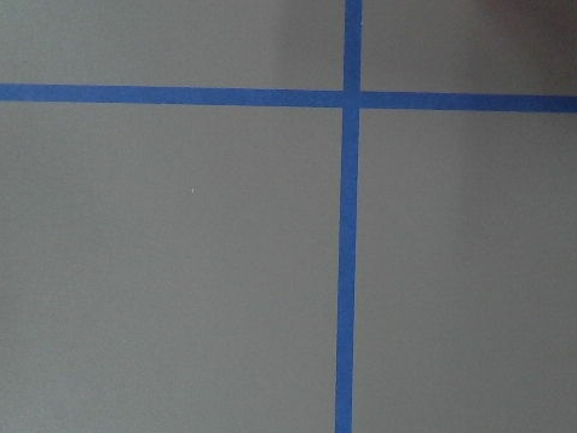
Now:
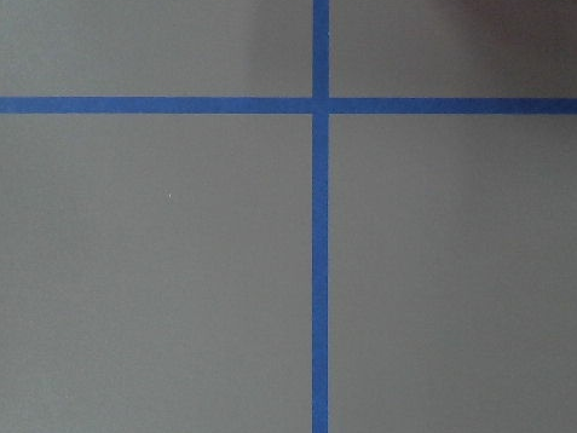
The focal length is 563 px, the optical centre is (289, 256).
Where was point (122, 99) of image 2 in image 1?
[145, 89]
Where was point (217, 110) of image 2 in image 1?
[243, 102]
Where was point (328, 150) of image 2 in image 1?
[358, 146]
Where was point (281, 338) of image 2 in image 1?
[305, 339]
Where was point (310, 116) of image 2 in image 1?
[340, 111]
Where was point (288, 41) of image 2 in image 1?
[319, 32]
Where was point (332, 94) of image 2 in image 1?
[363, 88]
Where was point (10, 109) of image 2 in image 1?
[28, 97]
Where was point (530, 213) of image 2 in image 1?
[565, 215]
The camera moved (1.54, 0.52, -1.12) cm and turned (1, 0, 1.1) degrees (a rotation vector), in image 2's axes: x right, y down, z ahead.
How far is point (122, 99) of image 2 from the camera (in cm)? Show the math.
Match in image 1: (145, 89)
Lens distortion: small
Corrected for the turn = (145, 89) rotated by (-1, 0, -1.1) degrees = (143, 102)
Parallax in x = 143 - 122 = 21 px
Pixels from centre = 143 - 289 = -146 px
Depth = (focal length * move right - pixels from centre * move ahead) / parallax = (563 * 1.54 - (-146) * (-1.12)) / 21 = (867.02 - 163.52) / 21 = 703.5 / 21 = 33.5 cm
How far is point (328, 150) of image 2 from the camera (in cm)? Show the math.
Match in image 1: (358, 146)
Lens distortion: small
Corrected for the turn = (358, 146) rotated by (-1, 0, -1.1) degrees = (356, 155)
Parallax in x = 356 - 328 = 28 px
Pixels from centre = 356 - 289 = 67 px
Depth = (focal length * move right - pixels from centre * move ahead) / parallax = (563 * 1.54 - 67 * (-1.12)) / 28 = (867.02 - (-75.04)) / 28 = 942.06 / 28 = 33.6 cm
